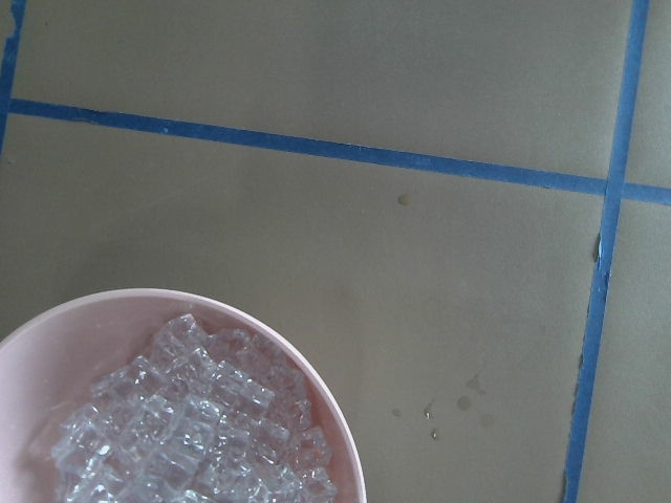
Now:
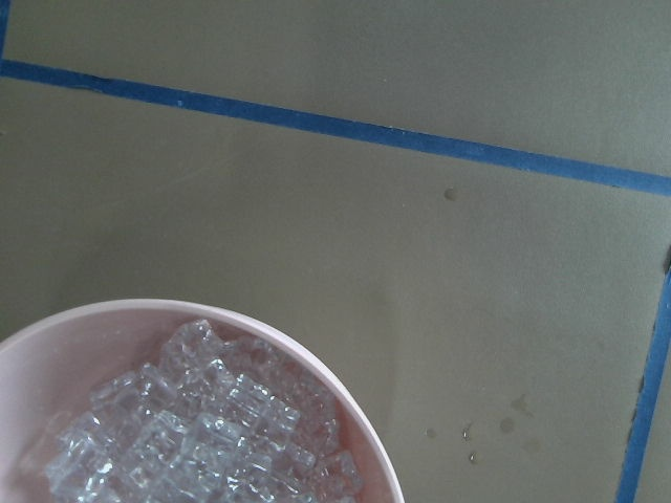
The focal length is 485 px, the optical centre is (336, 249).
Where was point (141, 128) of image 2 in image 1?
[132, 152]
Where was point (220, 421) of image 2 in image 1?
[205, 401]
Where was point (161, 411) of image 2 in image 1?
[153, 395]
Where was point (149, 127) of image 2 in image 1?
[139, 151]
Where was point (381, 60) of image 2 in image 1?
[338, 87]
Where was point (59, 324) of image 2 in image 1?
[63, 313]
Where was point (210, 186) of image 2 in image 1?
[193, 200]
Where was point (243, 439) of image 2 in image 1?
[225, 417]
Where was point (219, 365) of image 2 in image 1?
[203, 353]
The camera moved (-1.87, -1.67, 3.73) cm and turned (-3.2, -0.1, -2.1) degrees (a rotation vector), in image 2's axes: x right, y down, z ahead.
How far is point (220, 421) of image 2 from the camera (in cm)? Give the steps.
Match in image 1: (205, 401)
Lens distortion: small
With the camera's turn undone = (205, 401) rotated by (3.2, 0.1, 2.1) degrees = (203, 367)
Parallax in y = 367 - 421 = -54 px
Pixels from centre = 367 - 249 = 118 px
Depth = (focal length × move down - pixels from centre × move ahead) / parallax = (485 × (-1.67) - 118 × 3.73) / (-54) = (-809.95 - 440.14) / (-54) = -1250.09 / (-54) = 23.1 cm
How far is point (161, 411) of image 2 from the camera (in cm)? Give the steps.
Match in image 1: (153, 395)
Lens distortion: small
With the camera's turn undone = (153, 395) rotated by (3.2, 0.1, 2.1) degrees = (152, 359)
Parallax in y = 359 - 411 = -52 px
Pixels from centre = 359 - 249 = 110 px
Depth = (focal length × move down - pixels from centre × move ahead) / parallax = (485 × (-1.67) - 110 × 3.73) / (-52) = (-809.95 - 410.3) / (-52) = -1220.25 / (-52) = 23.5 cm
